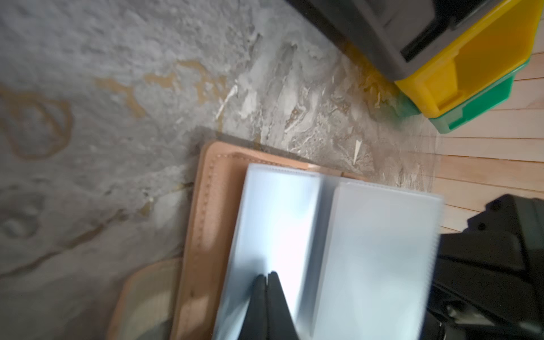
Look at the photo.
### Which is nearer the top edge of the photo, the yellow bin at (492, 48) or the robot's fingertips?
the yellow bin at (492, 48)

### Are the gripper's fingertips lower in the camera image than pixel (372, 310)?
no

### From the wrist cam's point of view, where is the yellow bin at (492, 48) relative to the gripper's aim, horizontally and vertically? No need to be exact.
right by 18 centimeters, then up by 10 centimeters

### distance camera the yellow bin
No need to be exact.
about 15 centimeters

